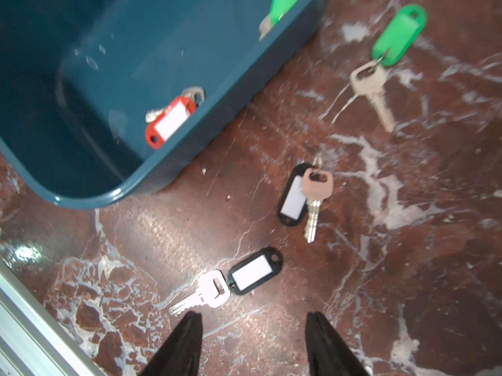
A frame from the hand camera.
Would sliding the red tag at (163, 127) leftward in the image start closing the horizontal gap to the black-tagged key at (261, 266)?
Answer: No
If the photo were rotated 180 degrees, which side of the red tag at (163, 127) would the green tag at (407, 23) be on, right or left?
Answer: Left
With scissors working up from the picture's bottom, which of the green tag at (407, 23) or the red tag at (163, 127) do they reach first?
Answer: The red tag
